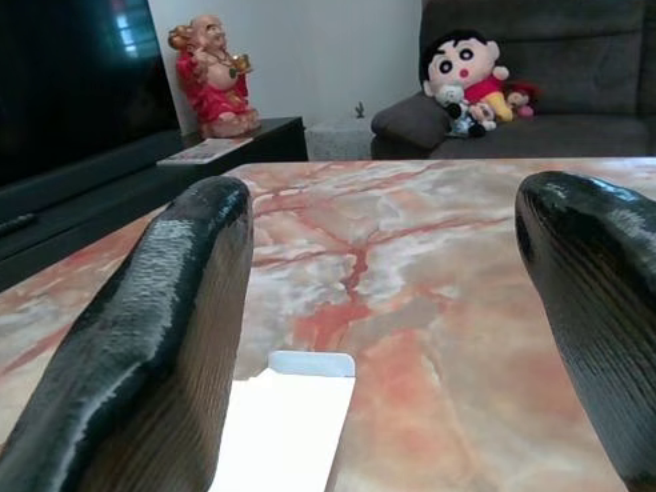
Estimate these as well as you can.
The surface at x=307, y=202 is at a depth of 647 millimetres.
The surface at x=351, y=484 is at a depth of 257 millimetres.
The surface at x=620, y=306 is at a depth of 67 millimetres.
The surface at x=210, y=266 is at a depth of 67 millimetres.
